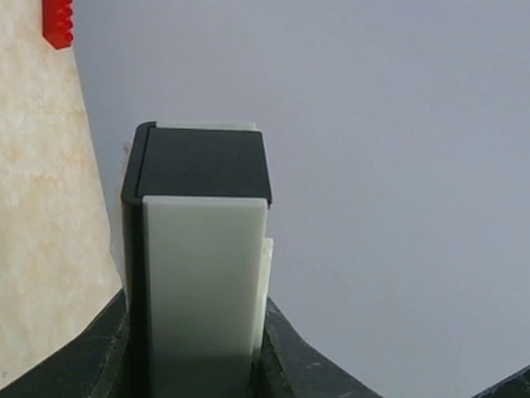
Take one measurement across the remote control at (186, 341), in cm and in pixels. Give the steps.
Physical size: about 2.2 cm
Opposite edges: (131, 341), (260, 341)
Size in pixels = 260 - 131 = 129 px
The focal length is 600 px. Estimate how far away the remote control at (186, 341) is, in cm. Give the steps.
Distance from the camera = focal length * physical size / size in pixels = 600 * 2.2 / 129 = 10.2 cm
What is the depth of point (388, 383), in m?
0.785
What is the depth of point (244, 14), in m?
0.725
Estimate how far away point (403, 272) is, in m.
0.748
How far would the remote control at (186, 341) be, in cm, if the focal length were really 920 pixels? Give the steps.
Distance from the camera = focal length * physical size / size in pixels = 920 * 2.2 / 129 = 15.7 cm
